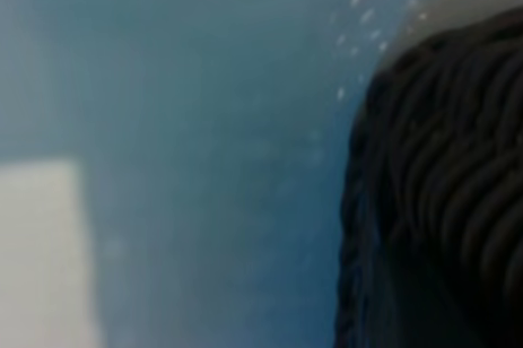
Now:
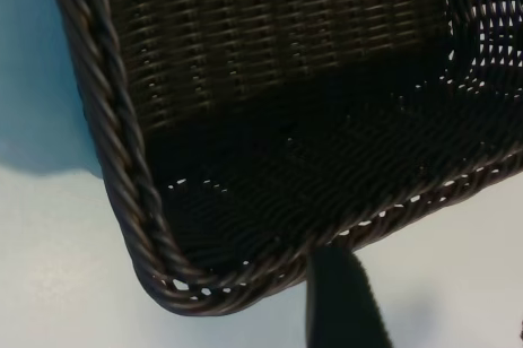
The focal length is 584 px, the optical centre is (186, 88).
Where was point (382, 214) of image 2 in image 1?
out of view
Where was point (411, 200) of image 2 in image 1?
out of view
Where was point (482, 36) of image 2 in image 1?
out of view
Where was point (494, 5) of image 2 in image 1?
out of view
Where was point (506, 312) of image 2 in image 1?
out of view
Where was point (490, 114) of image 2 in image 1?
out of view
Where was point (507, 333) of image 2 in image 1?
out of view
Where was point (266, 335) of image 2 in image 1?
out of view
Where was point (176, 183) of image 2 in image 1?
out of view
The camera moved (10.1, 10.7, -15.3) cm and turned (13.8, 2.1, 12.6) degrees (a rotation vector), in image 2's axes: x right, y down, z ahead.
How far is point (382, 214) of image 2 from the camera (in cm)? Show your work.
Match in image 1: out of view, so can't triangulate
Depth by eye: about 26.3 cm
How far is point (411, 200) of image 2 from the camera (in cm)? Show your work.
Match in image 1: out of view, so can't triangulate
Depth by eye: about 27.0 cm
